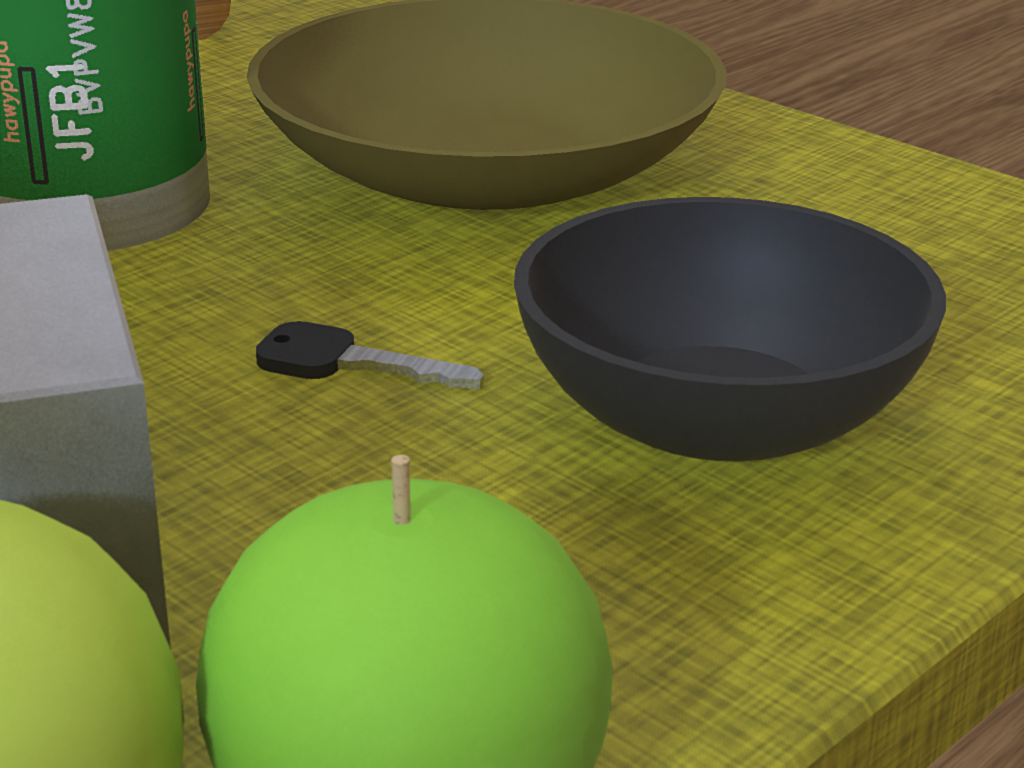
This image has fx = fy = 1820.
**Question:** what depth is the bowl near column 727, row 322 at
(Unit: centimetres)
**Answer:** 42.5 centimeters

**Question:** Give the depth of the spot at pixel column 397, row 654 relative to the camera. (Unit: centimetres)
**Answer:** 24.5 centimeters

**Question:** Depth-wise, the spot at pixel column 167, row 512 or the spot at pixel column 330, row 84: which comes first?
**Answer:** the spot at pixel column 167, row 512

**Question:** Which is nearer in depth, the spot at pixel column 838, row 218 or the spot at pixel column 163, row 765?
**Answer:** the spot at pixel column 163, row 765

